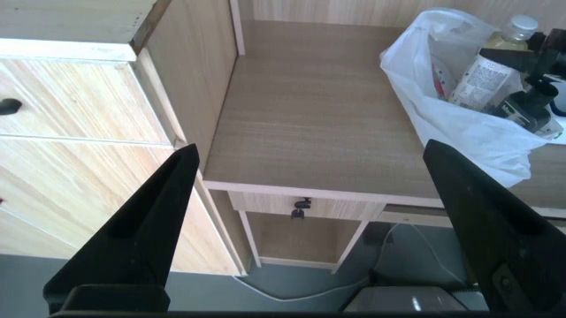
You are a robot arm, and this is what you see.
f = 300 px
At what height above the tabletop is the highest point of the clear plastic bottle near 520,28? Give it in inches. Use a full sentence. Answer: The top of the clear plastic bottle near 520,28 is 7.0 inches above the tabletop.
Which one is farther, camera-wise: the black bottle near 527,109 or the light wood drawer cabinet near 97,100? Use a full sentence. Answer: Of the black bottle near 527,109 and the light wood drawer cabinet near 97,100, the camera is farther from the black bottle.
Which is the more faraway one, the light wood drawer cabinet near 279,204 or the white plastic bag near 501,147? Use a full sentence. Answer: Of the light wood drawer cabinet near 279,204 and the white plastic bag near 501,147, the more remote from the camera is the light wood drawer cabinet.
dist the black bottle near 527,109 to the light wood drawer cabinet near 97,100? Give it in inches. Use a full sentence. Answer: The estimated distance from the light wood drawer cabinet near 97,100 to the black bottle near 527,109 is 22.9 inches.
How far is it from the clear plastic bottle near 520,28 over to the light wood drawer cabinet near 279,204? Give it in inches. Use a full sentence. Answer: A string stretched from the clear plastic bottle near 520,28 to the light wood drawer cabinet near 279,204 would measure 18.2 inches.
